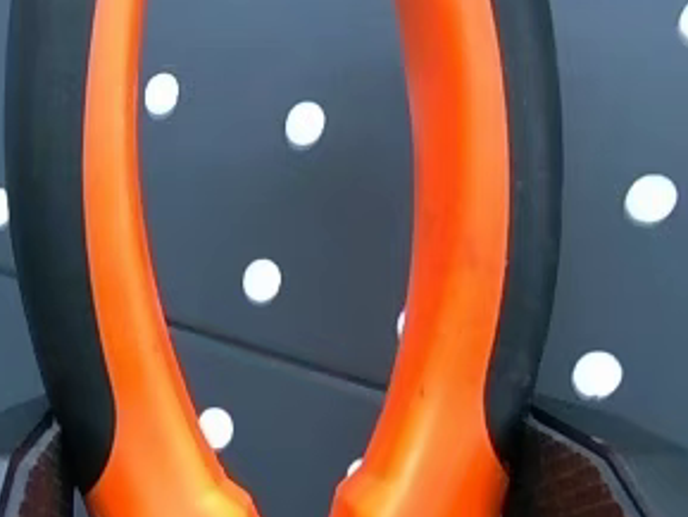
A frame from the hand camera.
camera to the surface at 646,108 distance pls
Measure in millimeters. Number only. 145
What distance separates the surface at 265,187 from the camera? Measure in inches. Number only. 6.0
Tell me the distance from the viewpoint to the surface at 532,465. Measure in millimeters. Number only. 89
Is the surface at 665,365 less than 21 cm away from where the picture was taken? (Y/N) Y
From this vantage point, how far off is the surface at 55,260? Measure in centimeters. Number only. 7.9
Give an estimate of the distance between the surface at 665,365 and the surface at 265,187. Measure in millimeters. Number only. 65
